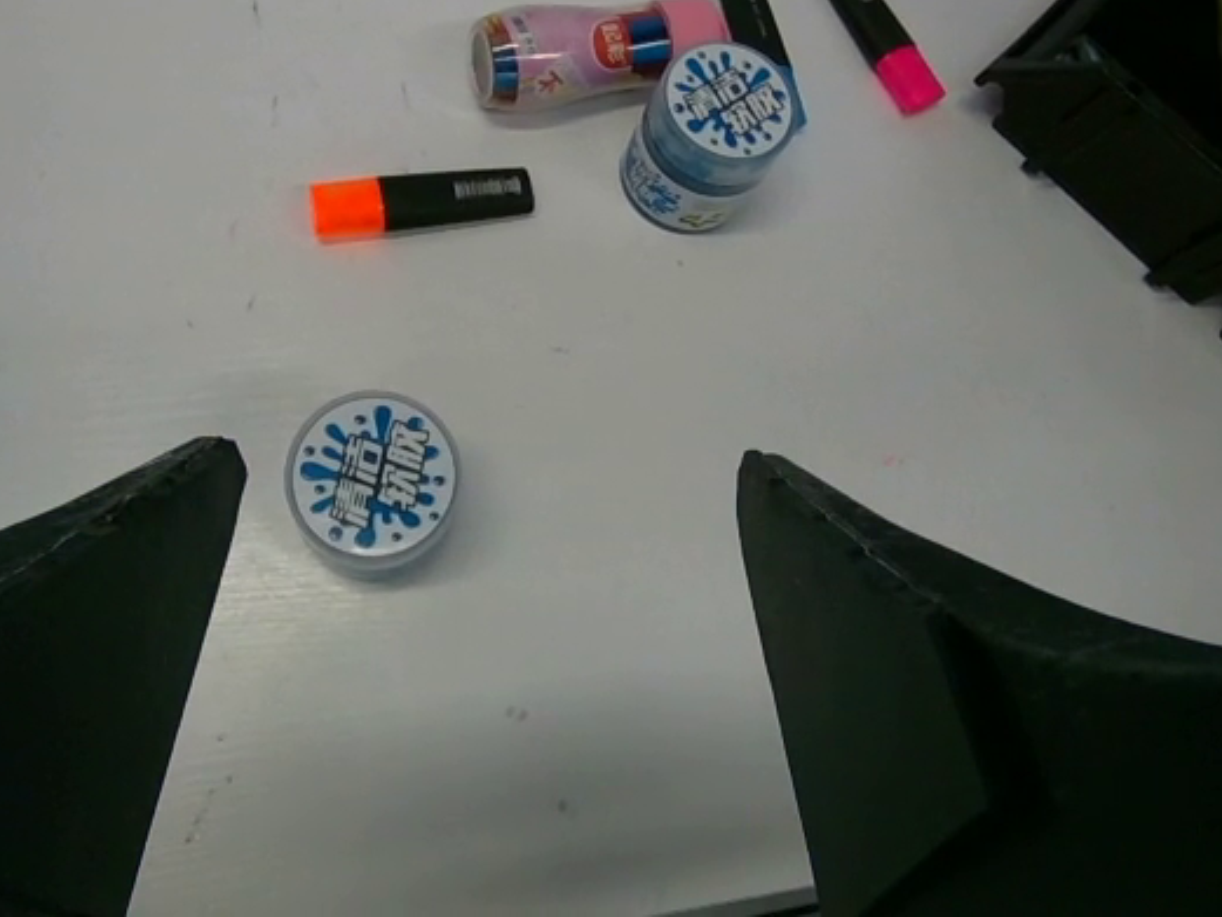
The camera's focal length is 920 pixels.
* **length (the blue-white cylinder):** 9 cm
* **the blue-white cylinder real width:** 6 cm
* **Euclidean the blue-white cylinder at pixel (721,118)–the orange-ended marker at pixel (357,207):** 17 cm
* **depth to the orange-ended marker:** 42 cm
